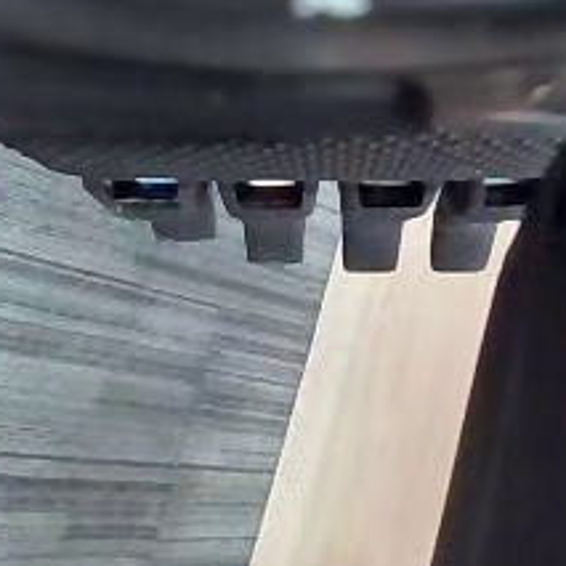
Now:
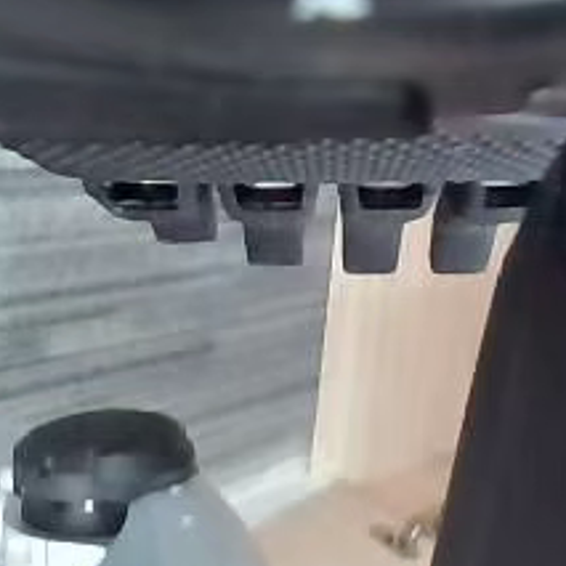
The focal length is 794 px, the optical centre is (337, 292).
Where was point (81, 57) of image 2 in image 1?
on the gripper
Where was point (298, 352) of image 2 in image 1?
out of view
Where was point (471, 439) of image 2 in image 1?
on the gripper
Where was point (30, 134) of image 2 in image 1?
on the gripper
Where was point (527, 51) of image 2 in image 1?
on the gripper
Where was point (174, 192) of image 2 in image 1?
on the gripper
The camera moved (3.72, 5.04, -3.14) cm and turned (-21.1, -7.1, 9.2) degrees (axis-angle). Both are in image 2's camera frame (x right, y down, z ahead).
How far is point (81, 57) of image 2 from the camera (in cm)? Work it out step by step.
In image 1: it moves with the camera, so can't triangulate
Depth by eye ≈ 5.6 cm
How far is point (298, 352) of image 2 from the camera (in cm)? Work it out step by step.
In image 1: out of view, so can't triangulate
Depth by eye ≈ 89.1 cm
